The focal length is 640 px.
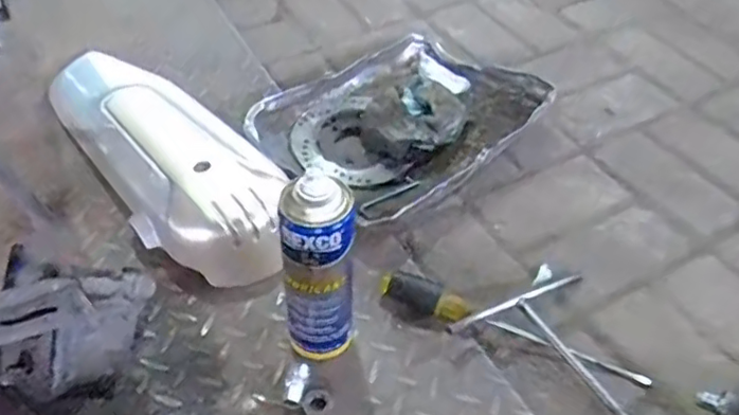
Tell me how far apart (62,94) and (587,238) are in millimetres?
743

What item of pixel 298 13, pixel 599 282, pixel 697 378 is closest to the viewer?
pixel 697 378

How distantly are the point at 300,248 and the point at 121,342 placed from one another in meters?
0.190

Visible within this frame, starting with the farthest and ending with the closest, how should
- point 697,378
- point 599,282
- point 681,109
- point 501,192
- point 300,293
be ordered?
point 681,109 > point 501,192 > point 599,282 > point 697,378 > point 300,293

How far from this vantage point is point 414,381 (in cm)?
64.0

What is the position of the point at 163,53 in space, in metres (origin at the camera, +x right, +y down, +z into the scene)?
(-0.334, -0.250, 1.039)

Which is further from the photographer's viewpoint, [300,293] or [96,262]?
[96,262]

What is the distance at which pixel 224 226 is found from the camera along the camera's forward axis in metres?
0.688

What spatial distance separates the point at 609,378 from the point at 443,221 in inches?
10.16

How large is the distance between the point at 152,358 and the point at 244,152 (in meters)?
0.258

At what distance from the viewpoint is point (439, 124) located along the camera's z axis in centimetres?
86.1

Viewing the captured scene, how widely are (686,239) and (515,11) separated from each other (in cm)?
57.3

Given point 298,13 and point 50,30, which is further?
point 298,13

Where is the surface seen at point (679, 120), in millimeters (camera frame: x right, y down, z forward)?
(475, -134, 982)

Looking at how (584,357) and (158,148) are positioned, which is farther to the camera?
(158,148)

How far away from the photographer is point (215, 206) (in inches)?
27.42

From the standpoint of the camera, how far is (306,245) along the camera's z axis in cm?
52.9

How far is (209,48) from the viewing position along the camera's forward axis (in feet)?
3.455

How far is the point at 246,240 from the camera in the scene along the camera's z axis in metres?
0.691

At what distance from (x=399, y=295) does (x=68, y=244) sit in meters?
0.399

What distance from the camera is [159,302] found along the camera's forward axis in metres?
0.690

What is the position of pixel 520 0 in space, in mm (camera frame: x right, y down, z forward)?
(277, -380, 1177)

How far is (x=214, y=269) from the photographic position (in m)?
0.709
